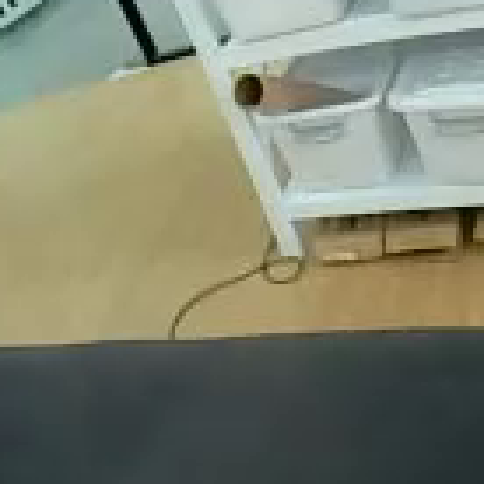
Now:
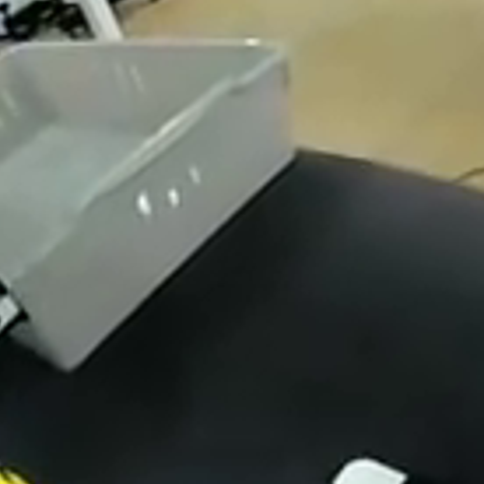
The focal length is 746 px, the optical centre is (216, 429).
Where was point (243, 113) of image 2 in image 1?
out of view
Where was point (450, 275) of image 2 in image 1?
[3, 424]
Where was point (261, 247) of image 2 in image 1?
out of view
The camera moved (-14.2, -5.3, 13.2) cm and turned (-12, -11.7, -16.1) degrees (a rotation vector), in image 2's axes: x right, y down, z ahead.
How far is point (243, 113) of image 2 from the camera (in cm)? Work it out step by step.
In image 1: out of view, so can't triangulate
Depth by eye ≈ 41.3 cm
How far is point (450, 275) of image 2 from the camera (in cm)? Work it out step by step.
In image 1: (3, 424)
Lens distortion: too large to triangulate
Depth by eye ≈ 35.8 cm
